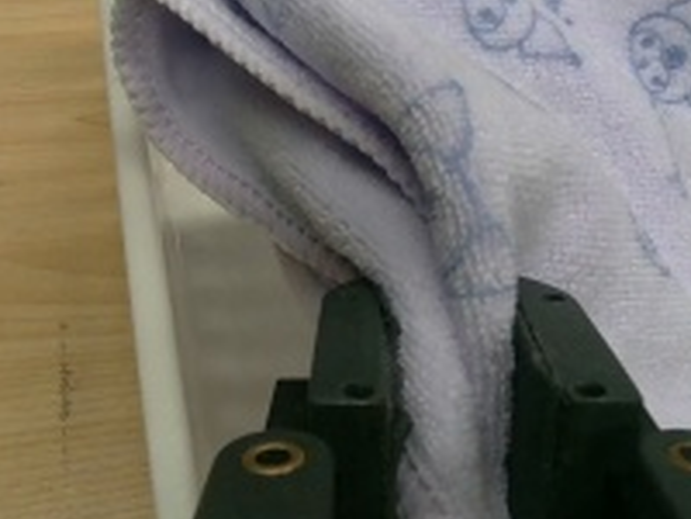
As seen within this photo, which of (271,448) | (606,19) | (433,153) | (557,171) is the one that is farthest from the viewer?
(606,19)

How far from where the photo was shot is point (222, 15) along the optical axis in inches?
3.86

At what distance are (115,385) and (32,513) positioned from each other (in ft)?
0.123

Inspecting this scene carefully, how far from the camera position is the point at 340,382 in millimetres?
78

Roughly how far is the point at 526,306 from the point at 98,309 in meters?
0.150

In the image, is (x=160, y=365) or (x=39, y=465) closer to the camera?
(x=160, y=365)

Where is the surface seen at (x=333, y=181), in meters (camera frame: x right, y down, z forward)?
(-0.001, -0.010, 0.098)

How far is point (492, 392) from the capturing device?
92mm

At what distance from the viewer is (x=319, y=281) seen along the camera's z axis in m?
0.116

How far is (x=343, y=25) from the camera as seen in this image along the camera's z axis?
94mm

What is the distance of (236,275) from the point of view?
22.4 cm

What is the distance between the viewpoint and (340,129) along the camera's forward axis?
0.097 metres

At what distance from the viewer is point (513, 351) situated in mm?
92

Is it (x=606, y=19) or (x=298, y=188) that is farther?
(x=606, y=19)

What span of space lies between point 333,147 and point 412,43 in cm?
1.6

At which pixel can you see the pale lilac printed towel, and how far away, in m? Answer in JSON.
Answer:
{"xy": [671, 105], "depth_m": 0.168}

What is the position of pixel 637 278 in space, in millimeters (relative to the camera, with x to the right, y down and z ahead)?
(51, 3, 129)

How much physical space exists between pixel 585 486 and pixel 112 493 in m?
0.137
